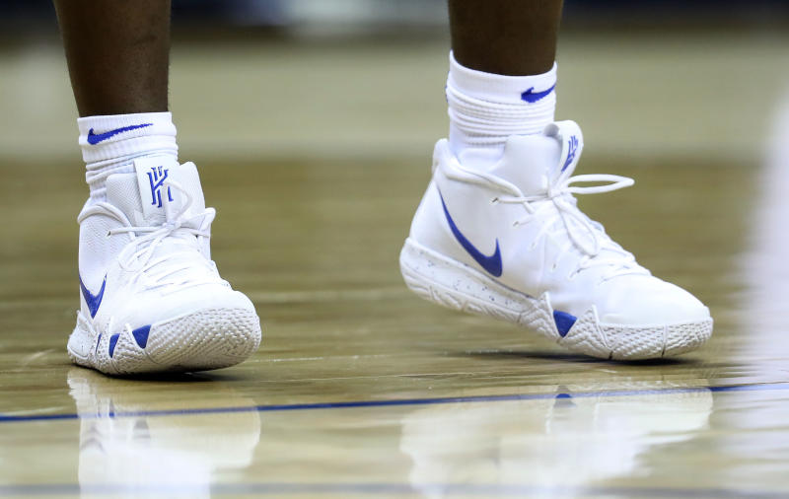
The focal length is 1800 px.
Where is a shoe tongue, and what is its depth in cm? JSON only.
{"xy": [154, 190], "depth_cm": 165.0}
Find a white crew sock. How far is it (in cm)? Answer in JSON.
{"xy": [495, 110], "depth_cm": 177.9}
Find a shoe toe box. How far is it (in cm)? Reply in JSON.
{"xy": [648, 303], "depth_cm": 167.6}
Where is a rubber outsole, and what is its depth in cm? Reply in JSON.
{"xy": [539, 312], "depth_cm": 175.7}
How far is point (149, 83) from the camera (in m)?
1.67
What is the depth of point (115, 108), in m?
1.66
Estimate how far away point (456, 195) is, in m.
1.81
